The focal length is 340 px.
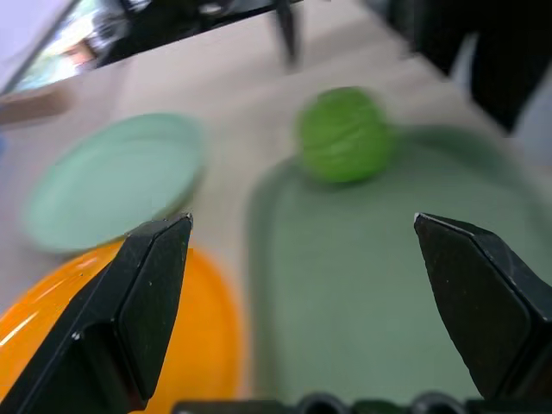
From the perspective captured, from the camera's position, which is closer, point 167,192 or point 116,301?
point 116,301

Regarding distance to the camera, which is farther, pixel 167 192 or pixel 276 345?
pixel 167 192

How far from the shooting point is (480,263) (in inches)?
2.86

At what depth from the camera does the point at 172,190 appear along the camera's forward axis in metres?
0.328

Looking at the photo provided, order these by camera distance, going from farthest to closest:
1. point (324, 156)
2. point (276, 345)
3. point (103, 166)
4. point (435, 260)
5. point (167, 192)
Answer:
point (103, 166) → point (167, 192) → point (324, 156) → point (276, 345) → point (435, 260)

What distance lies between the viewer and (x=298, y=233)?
258mm

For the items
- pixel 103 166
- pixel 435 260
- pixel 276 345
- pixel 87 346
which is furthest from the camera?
pixel 103 166

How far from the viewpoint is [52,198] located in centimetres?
36.9

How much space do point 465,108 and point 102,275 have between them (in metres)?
0.333

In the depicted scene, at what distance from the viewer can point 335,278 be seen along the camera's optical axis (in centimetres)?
22.6

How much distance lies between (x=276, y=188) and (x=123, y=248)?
8.86 inches

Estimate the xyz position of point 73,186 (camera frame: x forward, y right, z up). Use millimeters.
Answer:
(383, -226, 25)

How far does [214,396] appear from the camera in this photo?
0.191 metres

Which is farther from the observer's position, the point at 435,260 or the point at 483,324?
the point at 435,260

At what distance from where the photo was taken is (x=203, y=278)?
24.1 centimetres

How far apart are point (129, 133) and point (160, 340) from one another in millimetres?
387

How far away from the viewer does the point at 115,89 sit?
1.851ft

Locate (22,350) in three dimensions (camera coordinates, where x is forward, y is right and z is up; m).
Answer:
(0.247, -0.183, -0.103)

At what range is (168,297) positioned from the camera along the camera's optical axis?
0.267 ft

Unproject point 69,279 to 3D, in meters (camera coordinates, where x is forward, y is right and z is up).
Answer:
(0.270, -0.163, -0.056)

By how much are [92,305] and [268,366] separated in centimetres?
15.9

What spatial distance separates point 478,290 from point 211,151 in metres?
0.320

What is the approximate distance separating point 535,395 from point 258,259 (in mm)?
200
